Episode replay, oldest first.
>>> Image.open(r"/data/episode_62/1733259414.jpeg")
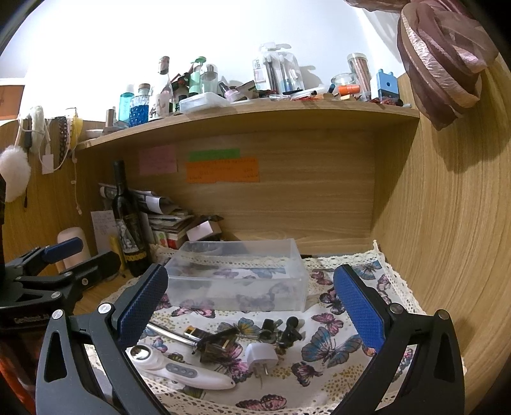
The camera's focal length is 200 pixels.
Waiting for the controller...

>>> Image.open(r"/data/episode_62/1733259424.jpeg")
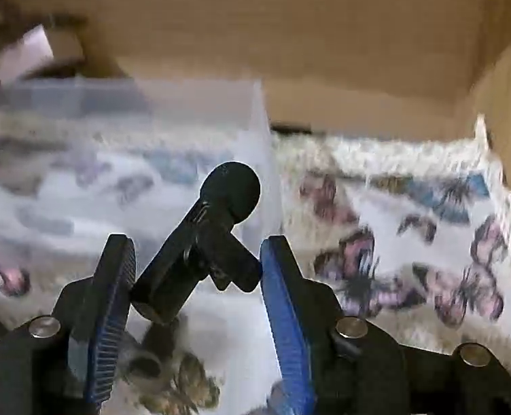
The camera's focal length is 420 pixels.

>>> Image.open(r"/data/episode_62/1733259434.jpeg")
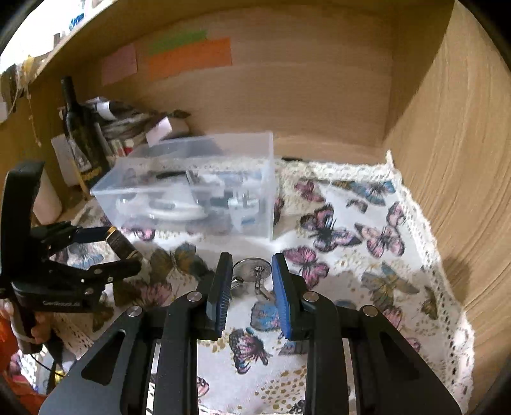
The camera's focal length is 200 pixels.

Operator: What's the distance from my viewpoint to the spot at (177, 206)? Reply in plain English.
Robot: The spot at (177, 206) sits about 213 millimeters away.
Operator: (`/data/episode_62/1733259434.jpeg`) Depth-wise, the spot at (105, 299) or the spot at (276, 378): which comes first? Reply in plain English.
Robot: The spot at (276, 378), by the look of it.
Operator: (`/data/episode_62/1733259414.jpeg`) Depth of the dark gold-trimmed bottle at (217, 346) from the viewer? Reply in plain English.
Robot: It's roughly 227 millimeters from the lens.
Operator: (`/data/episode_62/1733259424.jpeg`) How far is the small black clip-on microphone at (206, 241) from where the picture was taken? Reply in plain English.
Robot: 122 millimeters, roughly.
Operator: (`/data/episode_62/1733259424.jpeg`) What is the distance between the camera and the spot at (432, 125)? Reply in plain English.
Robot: Approximately 438 millimeters.
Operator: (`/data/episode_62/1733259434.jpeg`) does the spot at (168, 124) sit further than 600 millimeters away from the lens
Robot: Nope
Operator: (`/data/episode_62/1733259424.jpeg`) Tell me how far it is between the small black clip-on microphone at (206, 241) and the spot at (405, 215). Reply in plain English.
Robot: Approximately 251 millimeters.
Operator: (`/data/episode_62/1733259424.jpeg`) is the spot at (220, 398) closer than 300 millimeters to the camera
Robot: Yep
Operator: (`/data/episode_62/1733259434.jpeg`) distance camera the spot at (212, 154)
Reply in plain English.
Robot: 345 millimeters, roughly.
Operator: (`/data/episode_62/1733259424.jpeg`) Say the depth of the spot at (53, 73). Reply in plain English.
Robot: Looks like 375 millimeters.
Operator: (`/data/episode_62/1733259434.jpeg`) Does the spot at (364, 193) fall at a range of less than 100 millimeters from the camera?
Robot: Nope
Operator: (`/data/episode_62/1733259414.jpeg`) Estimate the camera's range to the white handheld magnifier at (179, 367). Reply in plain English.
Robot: The white handheld magnifier at (179, 367) sits about 180 millimeters away.
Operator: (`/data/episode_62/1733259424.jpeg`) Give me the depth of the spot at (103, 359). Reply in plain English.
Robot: Approximately 78 millimeters.
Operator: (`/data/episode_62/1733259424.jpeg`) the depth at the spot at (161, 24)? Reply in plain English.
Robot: It's about 388 millimeters away.
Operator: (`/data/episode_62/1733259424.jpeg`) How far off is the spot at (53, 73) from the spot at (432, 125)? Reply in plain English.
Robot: I get 412 millimeters.
